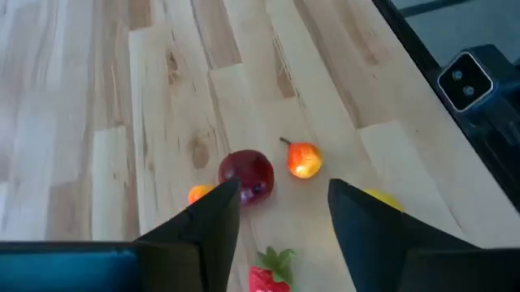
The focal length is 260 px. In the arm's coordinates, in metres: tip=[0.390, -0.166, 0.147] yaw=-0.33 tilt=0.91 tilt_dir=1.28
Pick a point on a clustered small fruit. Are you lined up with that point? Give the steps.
Clustered small fruit: at (246, 173)
Where the gripper would land if lowered straight down: (282, 252)
Error right in the picture: about -0.027 m
Error up in the picture: about 0.050 m
Picture right, in the arm's axes = (cos(yaw), sin(yaw)) = (cos(-0.33), sin(-0.33)) = (0.946, -0.324)
Picture up, in the arm's axes = (-sin(yaw), cos(yaw)) = (0.324, 0.946)
Move = error right * picture right + error up * picture up = -0.027 * (0.946, -0.324) + 0.050 * (0.324, 0.946) = (-0.009, 0.056) m
New position = tip + move = (0.390, -0.166) + (-0.009, 0.056) = (0.381, -0.110) m
Distance to move = sqrt((-0.009)^2 + 0.056^2) = 0.057 m
Lined up (within 0.02 m)? 0.057 >= 0.02, so no
